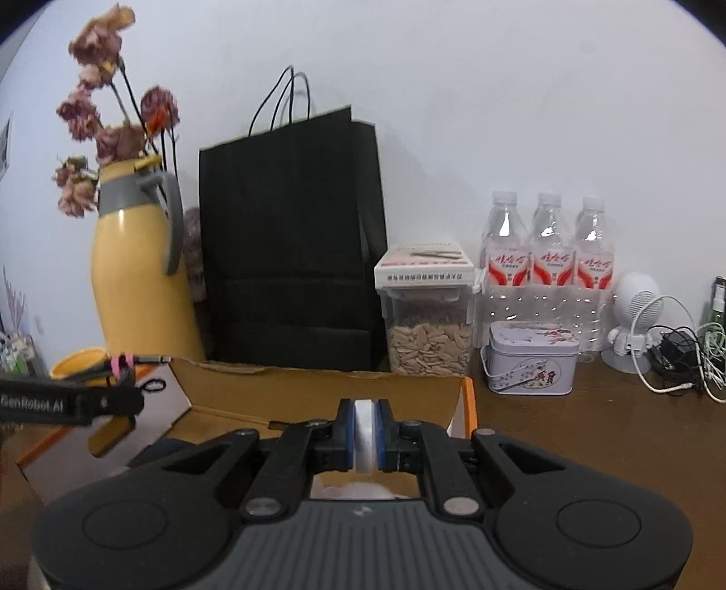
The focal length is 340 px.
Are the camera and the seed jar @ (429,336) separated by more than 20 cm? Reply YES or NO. YES
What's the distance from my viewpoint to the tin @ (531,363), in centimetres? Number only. 33.7
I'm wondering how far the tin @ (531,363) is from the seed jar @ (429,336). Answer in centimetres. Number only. 12.0
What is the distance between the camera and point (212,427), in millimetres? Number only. 329
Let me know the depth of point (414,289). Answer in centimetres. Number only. 34.0
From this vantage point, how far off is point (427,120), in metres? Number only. 0.399
